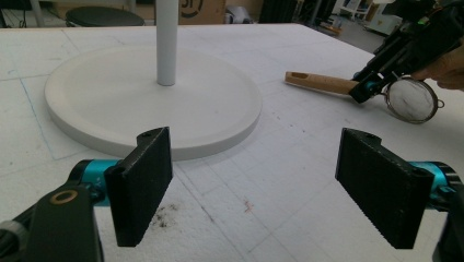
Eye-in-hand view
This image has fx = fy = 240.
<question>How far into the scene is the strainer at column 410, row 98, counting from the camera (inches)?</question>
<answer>About 12.2 in</answer>
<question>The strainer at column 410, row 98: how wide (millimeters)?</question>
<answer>About 70 mm</answer>
